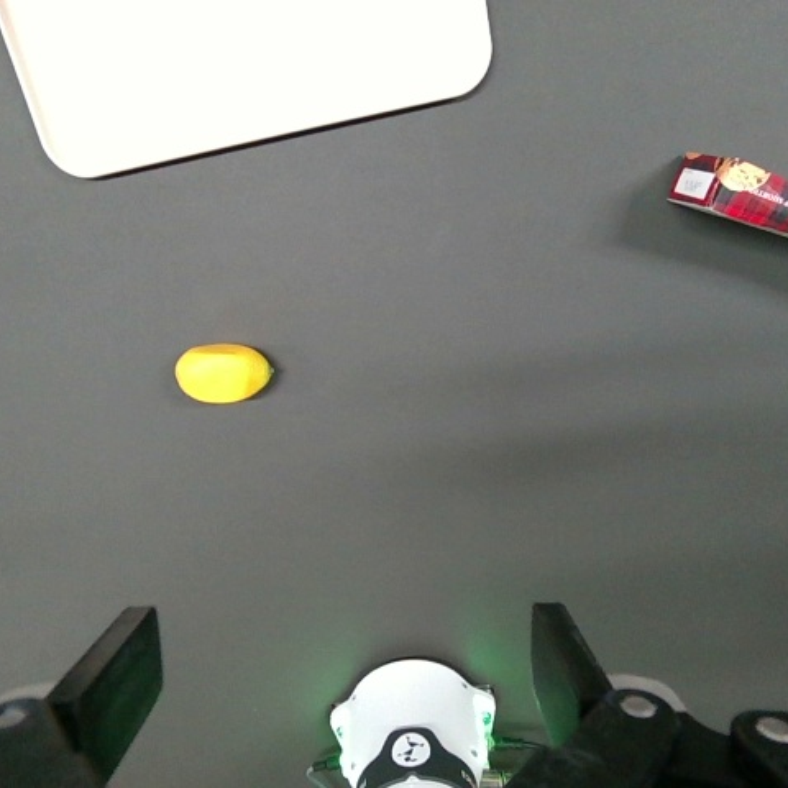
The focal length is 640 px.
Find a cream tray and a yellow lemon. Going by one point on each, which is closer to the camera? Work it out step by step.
Cream tray: pixel (242, 76), depth ≈ 50.2 cm
Yellow lemon: pixel (222, 371), depth ≈ 56.2 cm
Depths: 50.2 < 56.2
Answer: cream tray
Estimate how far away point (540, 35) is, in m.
0.49
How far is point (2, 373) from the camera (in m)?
0.59
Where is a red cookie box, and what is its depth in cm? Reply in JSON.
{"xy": [785, 210], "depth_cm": 48.5}
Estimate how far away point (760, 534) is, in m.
0.63
